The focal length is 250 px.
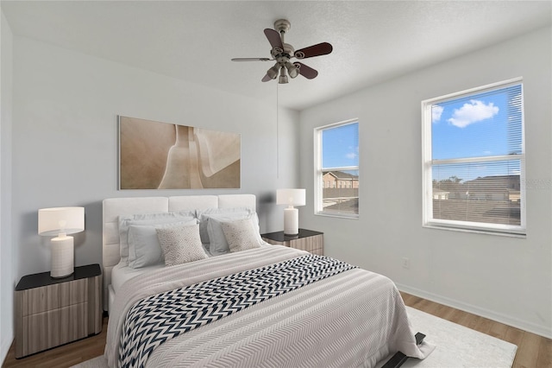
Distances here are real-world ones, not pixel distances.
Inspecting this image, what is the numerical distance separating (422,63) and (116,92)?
3.50 meters

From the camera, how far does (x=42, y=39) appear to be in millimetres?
2377

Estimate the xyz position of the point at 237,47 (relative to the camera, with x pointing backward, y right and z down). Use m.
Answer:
(-2.53, -0.39, -1.37)

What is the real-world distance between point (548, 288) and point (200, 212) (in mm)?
3539

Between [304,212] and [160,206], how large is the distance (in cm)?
255

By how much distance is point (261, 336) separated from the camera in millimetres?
1268

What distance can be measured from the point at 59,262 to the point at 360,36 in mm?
3406

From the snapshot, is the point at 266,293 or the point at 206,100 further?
the point at 206,100

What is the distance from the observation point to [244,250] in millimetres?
2762

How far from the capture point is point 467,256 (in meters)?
2.73

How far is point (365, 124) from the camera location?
12.1 ft

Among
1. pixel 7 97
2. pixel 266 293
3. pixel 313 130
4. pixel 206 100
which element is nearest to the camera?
pixel 266 293

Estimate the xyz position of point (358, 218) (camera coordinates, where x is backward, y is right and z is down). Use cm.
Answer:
(-380, 124, 53)

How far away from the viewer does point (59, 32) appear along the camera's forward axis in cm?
227

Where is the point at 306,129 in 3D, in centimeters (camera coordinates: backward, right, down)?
(-460, 56, -100)

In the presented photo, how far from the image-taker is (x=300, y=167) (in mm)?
4723

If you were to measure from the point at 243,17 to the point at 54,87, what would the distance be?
2004mm

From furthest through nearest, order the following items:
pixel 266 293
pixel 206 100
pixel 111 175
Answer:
pixel 206 100 > pixel 111 175 > pixel 266 293

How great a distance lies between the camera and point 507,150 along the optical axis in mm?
2535

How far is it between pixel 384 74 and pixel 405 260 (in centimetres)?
239

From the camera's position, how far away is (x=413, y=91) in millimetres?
3156

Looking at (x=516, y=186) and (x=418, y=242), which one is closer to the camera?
(x=516, y=186)

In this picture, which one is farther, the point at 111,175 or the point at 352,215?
the point at 352,215
